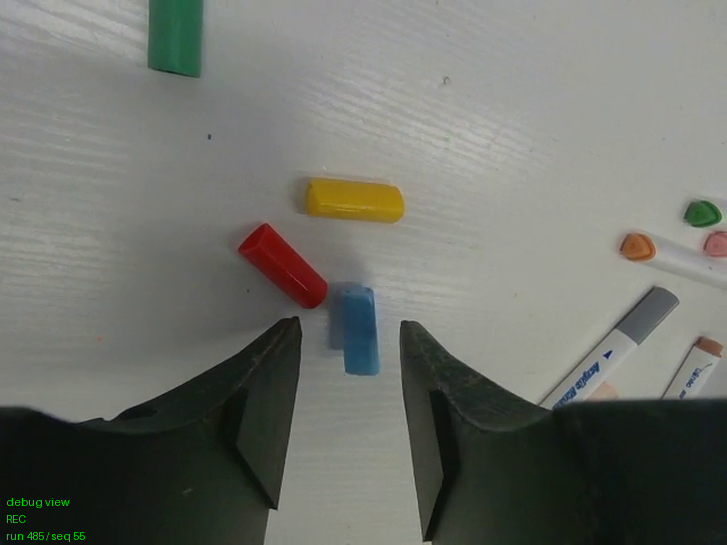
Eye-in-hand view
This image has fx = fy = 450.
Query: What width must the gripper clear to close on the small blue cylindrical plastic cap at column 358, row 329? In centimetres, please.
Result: Somewhere near 1.2 cm.
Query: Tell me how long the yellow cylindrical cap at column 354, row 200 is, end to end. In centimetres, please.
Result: It's about 3.2 cm long.
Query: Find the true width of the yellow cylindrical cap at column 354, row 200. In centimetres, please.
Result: Around 1.2 cm across.
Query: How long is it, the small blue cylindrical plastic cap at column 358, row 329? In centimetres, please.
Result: That's around 3.3 cm.
